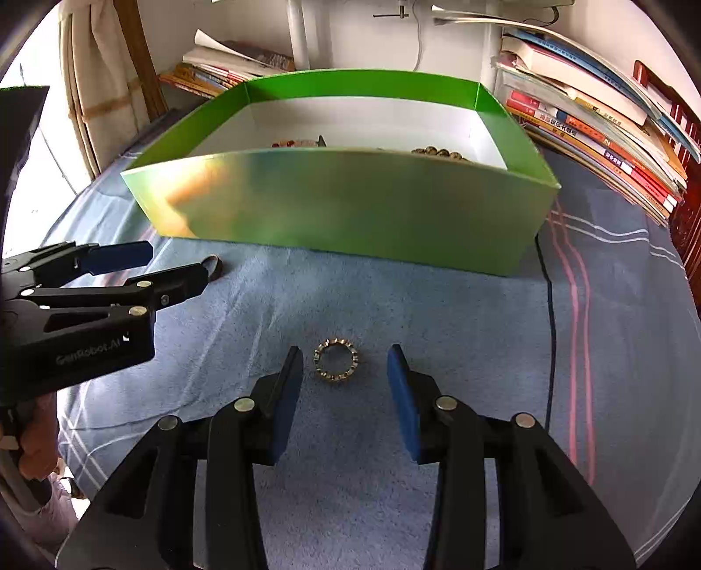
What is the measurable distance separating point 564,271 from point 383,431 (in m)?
0.16

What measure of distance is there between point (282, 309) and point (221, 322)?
40 millimetres

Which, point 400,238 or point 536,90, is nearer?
point 400,238

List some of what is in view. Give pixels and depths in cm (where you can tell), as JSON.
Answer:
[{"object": "studded ring", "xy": [336, 360]}, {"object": "box", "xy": [341, 206], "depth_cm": 13.6}, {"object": "thin black cable", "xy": [551, 307]}]

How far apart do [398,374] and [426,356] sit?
0.04 metres

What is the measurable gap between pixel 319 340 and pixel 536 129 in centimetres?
36.1

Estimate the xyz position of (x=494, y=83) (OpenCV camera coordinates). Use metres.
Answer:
(0.253, -0.345, 0.311)

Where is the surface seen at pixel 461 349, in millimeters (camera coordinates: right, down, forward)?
(61, 34, 132)

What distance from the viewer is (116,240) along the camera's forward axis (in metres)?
0.20

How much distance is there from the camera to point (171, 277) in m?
0.12

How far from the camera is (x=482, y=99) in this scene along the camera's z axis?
0.649 feet

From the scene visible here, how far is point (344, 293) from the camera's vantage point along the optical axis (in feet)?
0.51

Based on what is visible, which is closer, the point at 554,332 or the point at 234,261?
the point at 554,332

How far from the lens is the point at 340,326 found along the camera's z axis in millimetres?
145

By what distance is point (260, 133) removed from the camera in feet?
0.97

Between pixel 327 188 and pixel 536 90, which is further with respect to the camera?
pixel 536 90

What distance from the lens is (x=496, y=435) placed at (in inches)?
2.54

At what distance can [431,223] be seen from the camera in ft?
0.44
